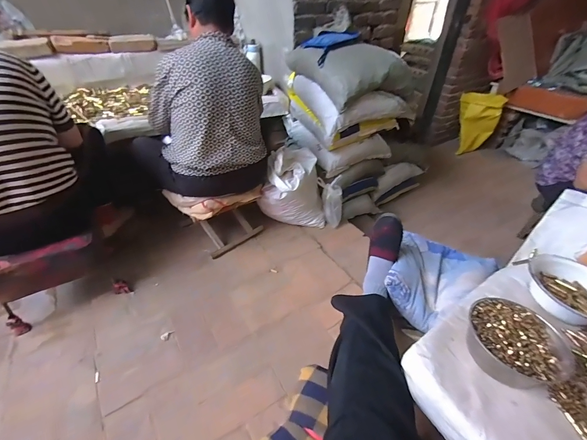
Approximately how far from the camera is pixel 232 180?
124.6 centimetres

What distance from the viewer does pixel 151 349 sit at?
3.227 feet

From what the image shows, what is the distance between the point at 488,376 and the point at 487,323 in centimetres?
9.3

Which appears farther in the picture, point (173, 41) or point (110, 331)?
point (173, 41)

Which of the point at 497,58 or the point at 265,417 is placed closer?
the point at 265,417

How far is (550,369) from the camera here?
520 mm

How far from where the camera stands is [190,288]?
45.93 inches

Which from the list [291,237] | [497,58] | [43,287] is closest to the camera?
[43,287]

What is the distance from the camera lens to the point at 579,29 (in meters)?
1.892

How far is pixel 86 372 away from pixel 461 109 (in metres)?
2.904

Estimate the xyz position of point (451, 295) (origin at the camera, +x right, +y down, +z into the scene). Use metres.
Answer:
(0.434, 0.208, 0.812)

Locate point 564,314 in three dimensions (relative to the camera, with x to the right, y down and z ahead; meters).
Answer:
(0.566, 0.198, 0.618)

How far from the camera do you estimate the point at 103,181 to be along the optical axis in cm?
125.4

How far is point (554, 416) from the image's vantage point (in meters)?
0.492

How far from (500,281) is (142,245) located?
137.8 centimetres

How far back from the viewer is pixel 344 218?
1539mm

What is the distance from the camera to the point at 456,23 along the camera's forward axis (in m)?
2.097

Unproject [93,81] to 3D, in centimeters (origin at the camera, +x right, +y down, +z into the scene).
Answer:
(-107.7, -74.5, 158.7)

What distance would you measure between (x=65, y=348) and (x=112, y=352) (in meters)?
0.174

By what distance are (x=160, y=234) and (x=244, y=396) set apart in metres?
0.871

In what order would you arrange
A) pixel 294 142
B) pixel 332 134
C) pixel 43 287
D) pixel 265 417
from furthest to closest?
1. pixel 294 142
2. pixel 332 134
3. pixel 43 287
4. pixel 265 417

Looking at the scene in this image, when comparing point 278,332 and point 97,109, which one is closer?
point 278,332

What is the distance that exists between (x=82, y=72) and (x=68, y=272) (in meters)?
1.113
